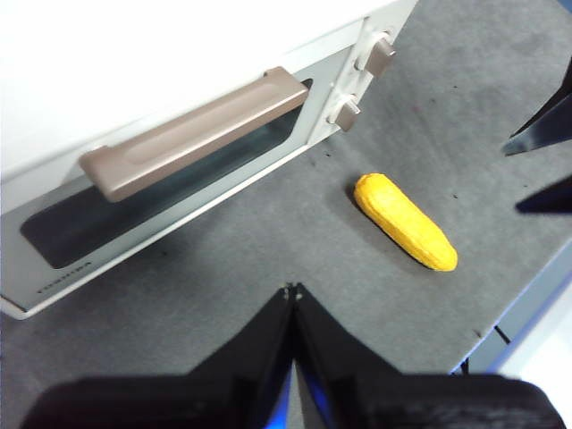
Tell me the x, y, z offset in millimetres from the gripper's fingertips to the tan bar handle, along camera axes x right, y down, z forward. [-85, -52, 79]
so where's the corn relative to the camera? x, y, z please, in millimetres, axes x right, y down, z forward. [94, -17, 435]
